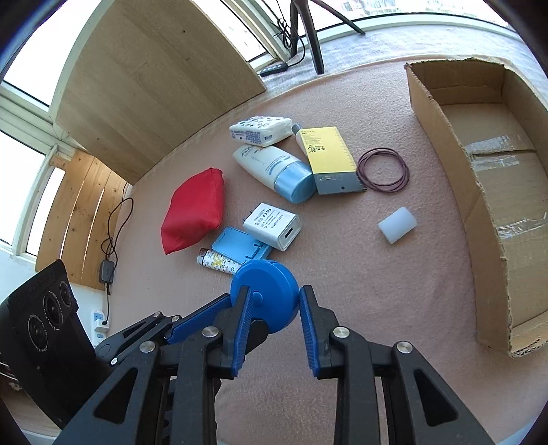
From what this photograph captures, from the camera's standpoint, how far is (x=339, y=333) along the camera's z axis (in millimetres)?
78

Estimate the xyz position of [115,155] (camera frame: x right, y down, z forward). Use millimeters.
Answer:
(-463, -237, 450)

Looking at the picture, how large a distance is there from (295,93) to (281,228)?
238mm

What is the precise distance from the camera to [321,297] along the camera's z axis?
174 mm

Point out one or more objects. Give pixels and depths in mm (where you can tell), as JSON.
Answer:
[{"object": "blue disc", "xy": [263, 294], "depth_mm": 125}, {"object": "cardboard box", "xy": [465, 171]}]

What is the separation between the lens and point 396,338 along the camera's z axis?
0.427ft

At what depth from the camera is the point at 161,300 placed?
291 mm

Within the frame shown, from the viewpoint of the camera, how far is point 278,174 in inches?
7.98

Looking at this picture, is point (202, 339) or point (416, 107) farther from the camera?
point (416, 107)

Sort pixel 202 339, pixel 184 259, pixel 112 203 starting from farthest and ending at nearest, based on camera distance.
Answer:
pixel 112 203
pixel 184 259
pixel 202 339

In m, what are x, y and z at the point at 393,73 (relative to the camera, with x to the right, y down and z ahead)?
(0.166, -0.229, 0.194)

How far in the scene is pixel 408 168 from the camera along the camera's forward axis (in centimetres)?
16.2

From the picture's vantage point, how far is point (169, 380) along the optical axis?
0.065 m

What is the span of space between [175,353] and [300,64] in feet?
1.486

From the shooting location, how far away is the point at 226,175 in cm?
29.4

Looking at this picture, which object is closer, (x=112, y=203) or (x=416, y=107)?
(x=416, y=107)

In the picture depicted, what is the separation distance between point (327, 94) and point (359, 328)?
0.949ft

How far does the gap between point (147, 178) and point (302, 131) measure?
48.7cm
